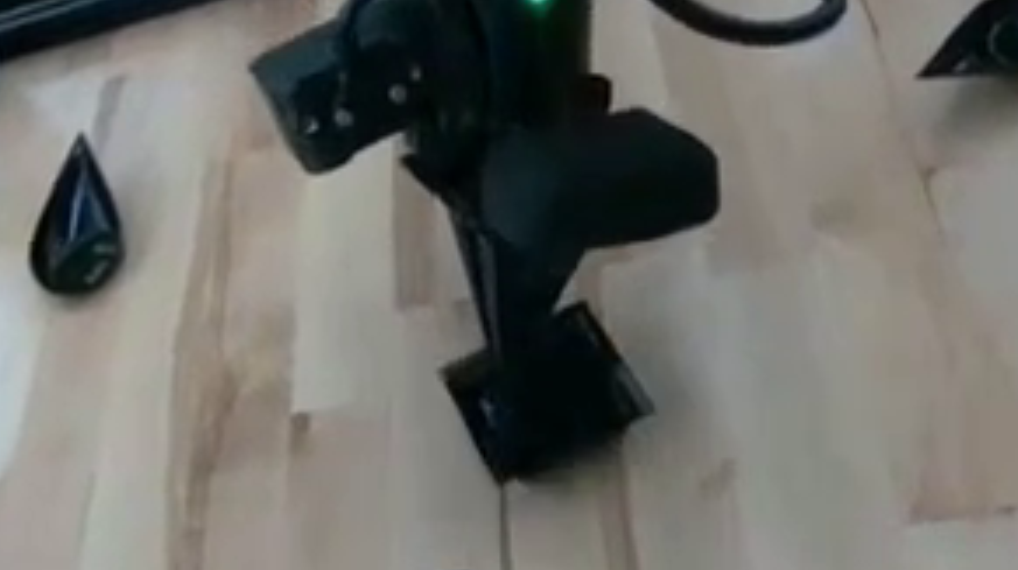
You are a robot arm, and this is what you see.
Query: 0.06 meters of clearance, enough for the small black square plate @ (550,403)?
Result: Yes.
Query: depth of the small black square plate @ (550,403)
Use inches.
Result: 16.1
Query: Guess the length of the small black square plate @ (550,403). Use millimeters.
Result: 62
